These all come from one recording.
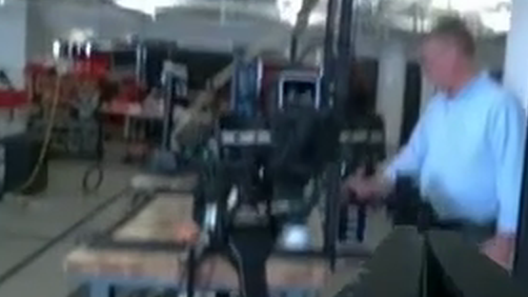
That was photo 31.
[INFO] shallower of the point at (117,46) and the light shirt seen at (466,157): the light shirt seen at (466,157)
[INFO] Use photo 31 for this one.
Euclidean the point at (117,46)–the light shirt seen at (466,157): 15.3 ft
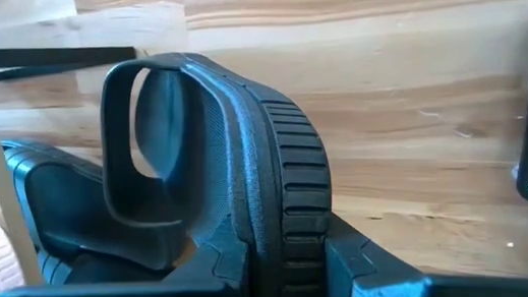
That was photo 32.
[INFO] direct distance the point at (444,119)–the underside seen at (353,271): 0.7 ft
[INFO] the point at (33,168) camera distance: 1.0 ft
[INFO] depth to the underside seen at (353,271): 0.2 ft
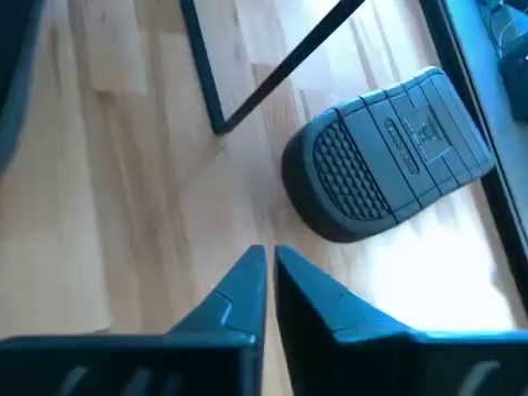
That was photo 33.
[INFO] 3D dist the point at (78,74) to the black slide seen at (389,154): 0.7 ft
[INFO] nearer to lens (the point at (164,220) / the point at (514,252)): the point at (164,220)
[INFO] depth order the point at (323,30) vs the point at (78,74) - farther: the point at (78,74)
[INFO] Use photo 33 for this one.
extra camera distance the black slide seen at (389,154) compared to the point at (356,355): 0.6 ft
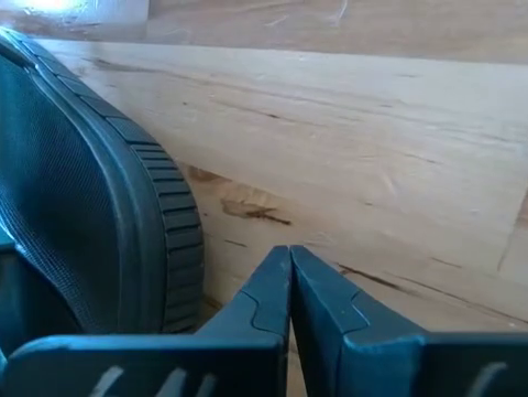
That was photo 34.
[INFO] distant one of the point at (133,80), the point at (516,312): the point at (133,80)
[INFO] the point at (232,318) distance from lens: 0.2 ft
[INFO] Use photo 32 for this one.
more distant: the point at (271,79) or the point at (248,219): the point at (271,79)
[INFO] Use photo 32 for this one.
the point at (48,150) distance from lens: 1.2 ft
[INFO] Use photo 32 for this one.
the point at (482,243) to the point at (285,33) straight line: 0.7 ft
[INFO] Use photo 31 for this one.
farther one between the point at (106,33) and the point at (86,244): the point at (106,33)
